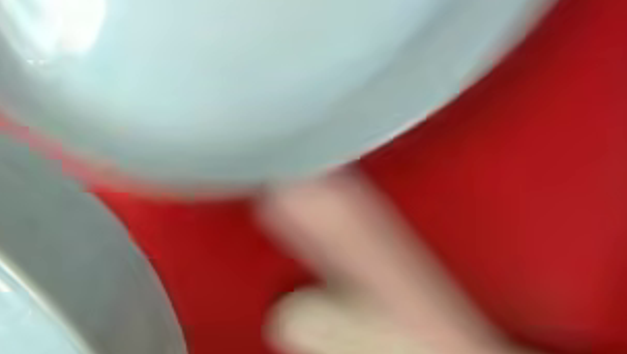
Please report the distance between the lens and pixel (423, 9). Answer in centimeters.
around 18.6 cm
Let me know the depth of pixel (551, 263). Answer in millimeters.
around 198 mm
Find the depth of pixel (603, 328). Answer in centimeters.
around 20.0 cm
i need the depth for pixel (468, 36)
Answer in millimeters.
around 181 mm
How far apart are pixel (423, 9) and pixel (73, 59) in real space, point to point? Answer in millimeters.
around 97 mm
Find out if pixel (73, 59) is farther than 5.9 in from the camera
yes
